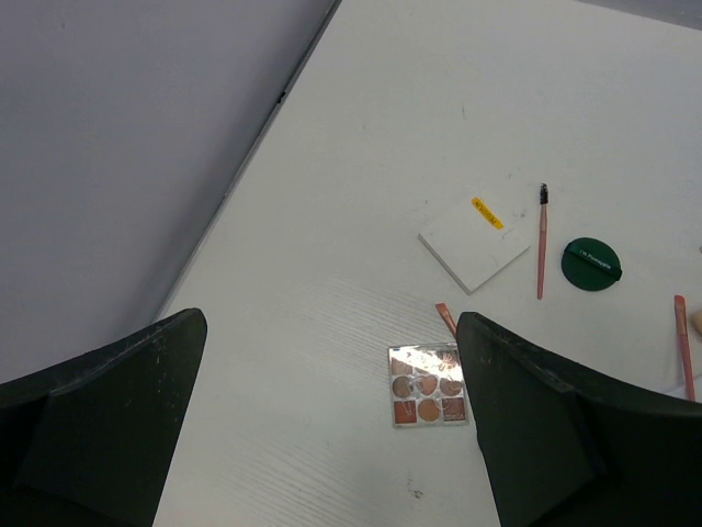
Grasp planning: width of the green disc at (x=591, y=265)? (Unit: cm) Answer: 5 centimetres
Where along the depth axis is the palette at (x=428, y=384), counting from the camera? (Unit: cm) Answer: 38 centimetres
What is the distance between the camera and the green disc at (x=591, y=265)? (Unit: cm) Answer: 39 centimetres
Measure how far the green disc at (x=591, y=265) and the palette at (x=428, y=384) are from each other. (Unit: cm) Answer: 19 centimetres
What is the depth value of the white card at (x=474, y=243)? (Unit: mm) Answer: 406 millimetres
